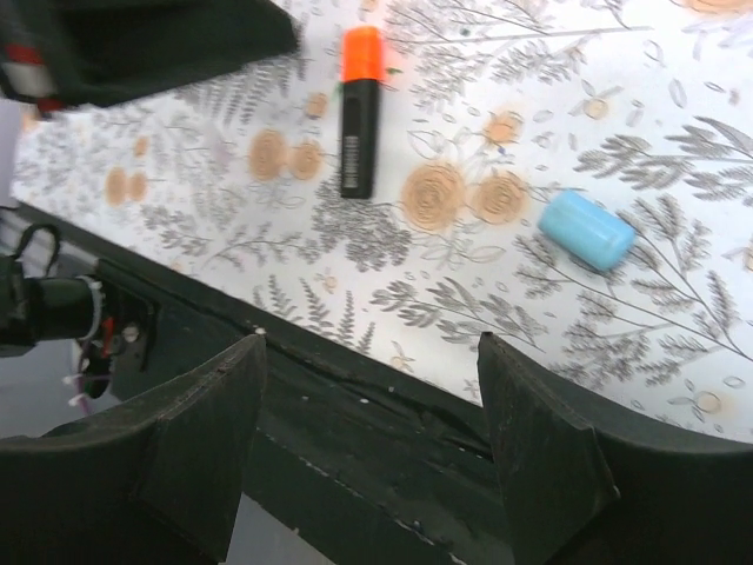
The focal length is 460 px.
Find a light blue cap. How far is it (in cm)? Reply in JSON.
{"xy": [600, 238], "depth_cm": 21.1}
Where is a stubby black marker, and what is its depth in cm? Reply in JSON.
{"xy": [361, 41], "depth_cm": 28.8}
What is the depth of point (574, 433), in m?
0.077
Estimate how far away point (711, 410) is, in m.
0.204
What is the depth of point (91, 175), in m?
0.496
